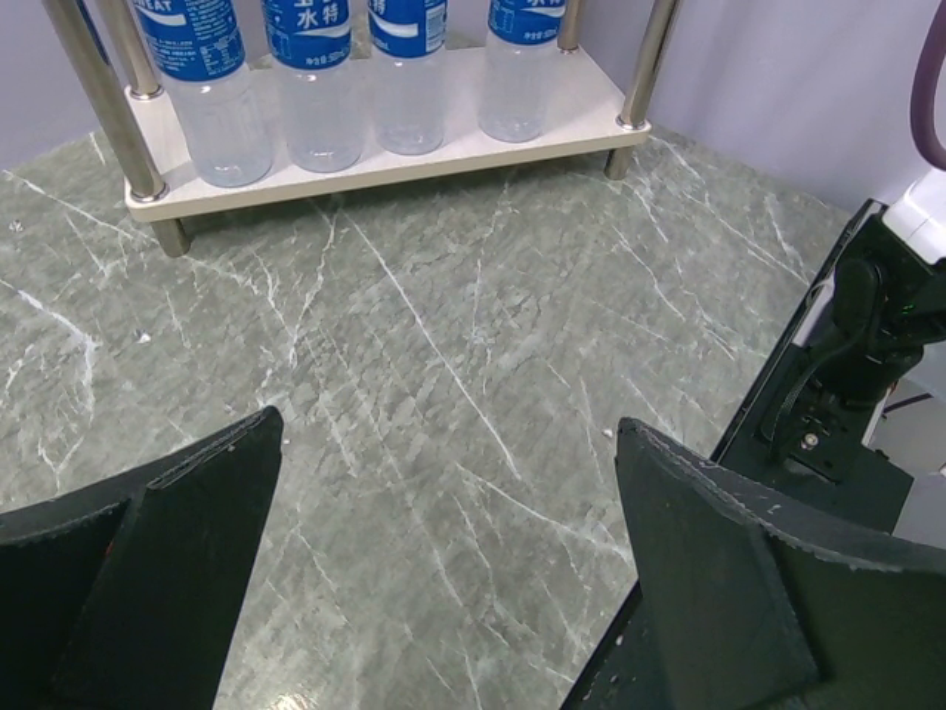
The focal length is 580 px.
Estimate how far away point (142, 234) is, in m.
0.542
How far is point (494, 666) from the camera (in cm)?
35.1
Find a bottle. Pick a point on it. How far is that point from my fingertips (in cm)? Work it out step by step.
Where the fingertips would meet: at (448, 427), depth ≈ 14.9 cm
Bottle: at (192, 36), depth ≈ 39.2 cm
Ahead = object depth - fingertip depth = 39.2 - 14.9 = 24.3 cm
Right of the fingertips ≈ -18.5 cm
Down from the fingertips ≈ -23.9 cm
Straight-line distance = √(ahead² + right² + down²) = √(24.3² + (-18.5)² + (-23.9)²) = 38.8 cm
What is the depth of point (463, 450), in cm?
43.5
